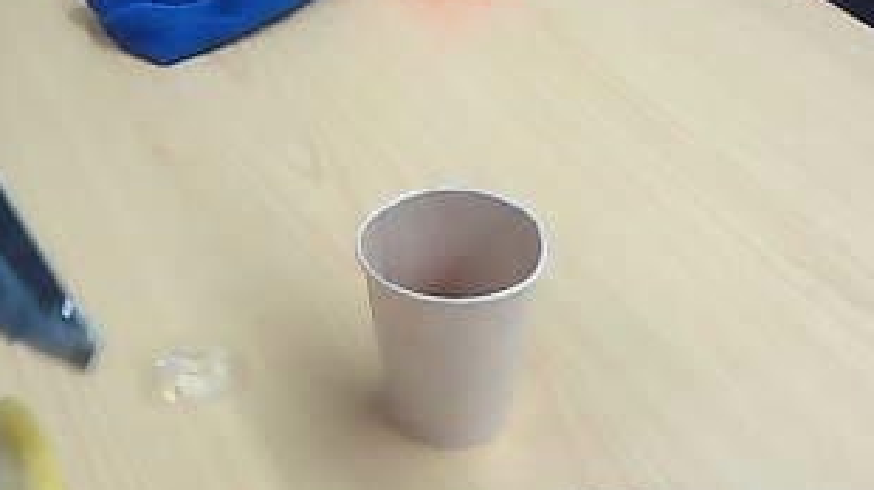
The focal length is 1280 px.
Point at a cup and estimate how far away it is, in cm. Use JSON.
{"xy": [452, 254], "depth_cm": 55.0}
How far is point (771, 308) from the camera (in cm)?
61.5
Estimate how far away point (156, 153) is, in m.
0.729
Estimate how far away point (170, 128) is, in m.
0.750
